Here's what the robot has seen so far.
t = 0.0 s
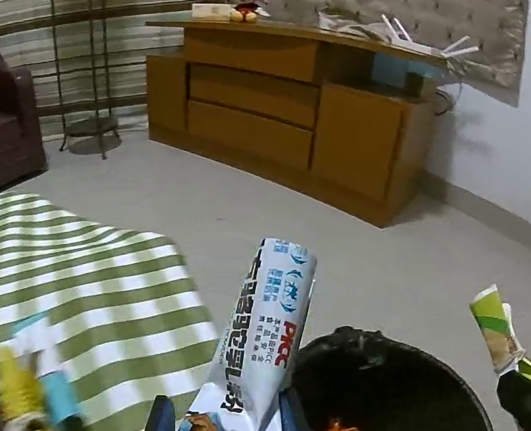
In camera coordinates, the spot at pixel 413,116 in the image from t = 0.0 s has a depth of 136.8 centimeters.
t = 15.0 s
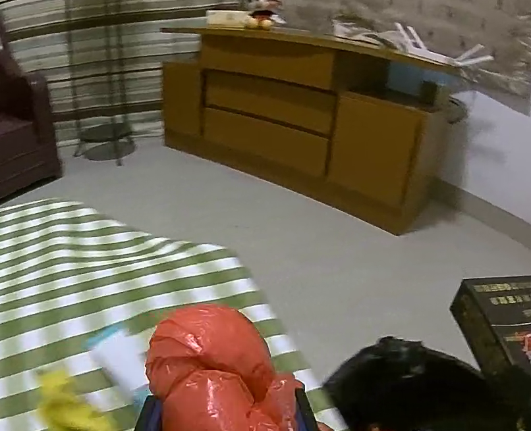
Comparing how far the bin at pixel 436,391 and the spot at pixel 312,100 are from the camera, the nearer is the bin at pixel 436,391.
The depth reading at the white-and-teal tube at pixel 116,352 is 20.0 centimeters.
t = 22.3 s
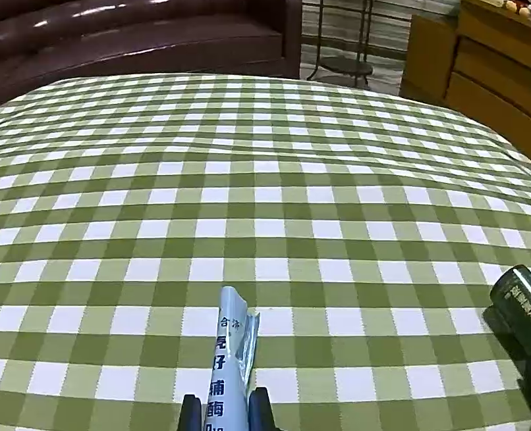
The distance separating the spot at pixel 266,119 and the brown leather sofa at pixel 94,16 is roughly 175.7 centimeters.
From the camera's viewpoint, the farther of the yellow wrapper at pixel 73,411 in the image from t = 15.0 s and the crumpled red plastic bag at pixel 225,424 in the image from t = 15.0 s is the yellow wrapper.
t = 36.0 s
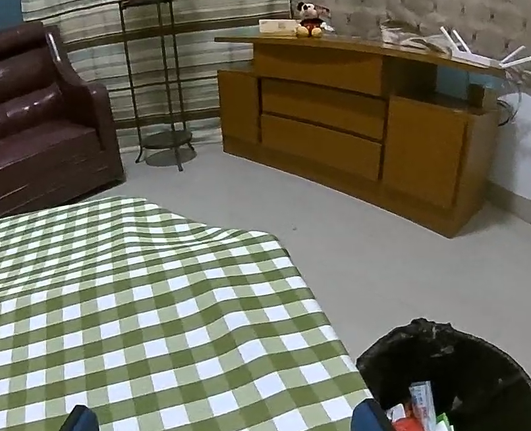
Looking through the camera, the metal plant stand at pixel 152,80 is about 215.1 centimeters away.
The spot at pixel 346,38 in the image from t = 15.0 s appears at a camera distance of 178.5 centimeters.
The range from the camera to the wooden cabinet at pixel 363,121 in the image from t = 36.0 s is 158.8 centimeters.
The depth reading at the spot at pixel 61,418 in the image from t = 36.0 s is 19.2 centimeters.
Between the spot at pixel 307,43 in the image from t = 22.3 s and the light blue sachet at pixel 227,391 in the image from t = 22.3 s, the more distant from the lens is the spot at pixel 307,43 in the image from t = 22.3 s.
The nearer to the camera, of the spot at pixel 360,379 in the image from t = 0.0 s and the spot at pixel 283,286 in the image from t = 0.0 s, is the spot at pixel 283,286 in the image from t = 0.0 s.
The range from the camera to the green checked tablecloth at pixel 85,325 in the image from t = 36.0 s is 26.2 centimeters.
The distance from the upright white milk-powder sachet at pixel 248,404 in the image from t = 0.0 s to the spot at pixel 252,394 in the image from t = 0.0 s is 0.3 centimeters.
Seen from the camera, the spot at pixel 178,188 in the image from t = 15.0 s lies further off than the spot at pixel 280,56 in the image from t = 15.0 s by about 23.7 centimeters.
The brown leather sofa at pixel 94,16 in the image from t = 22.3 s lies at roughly 164.0 centimeters from the camera.
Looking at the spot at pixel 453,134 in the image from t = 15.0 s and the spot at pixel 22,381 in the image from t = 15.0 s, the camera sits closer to the spot at pixel 22,381 in the image from t = 15.0 s.
